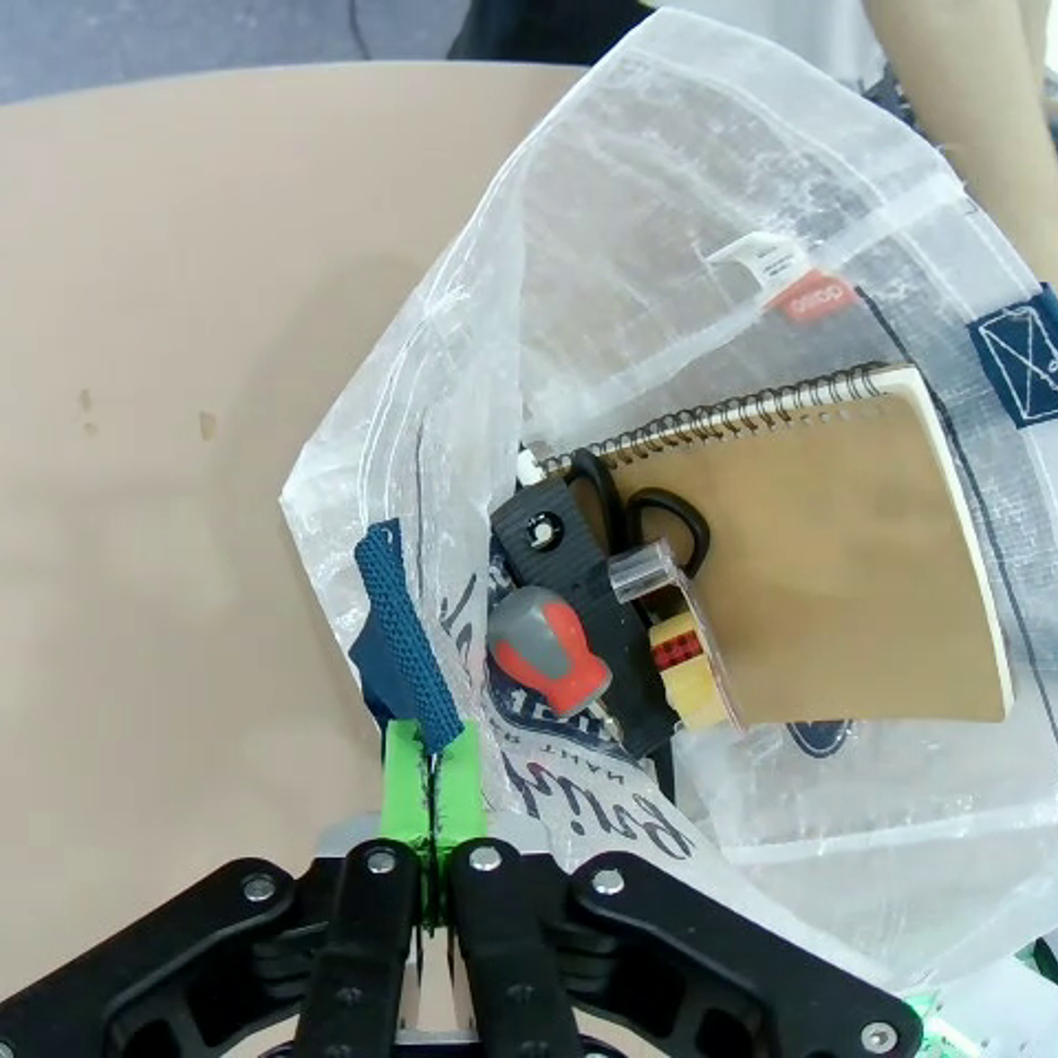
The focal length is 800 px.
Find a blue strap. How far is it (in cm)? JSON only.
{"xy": [1032, 351], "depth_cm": 16.9}
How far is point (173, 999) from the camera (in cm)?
8.3
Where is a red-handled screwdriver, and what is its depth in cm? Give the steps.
Position in the image: (536, 644)
Endpoints: (500, 603), (595, 698)
Apparent span = √((595 - 500)² + (698 - 603)²) = 134 px
True span ≈ 4.5 cm
Depth = focal length · true span / apparent span = 800 · 4.5 / 134 = 26.9 cm
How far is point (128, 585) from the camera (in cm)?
34.4
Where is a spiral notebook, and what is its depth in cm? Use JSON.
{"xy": [840, 585], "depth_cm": 26.5}
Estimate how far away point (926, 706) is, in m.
0.259
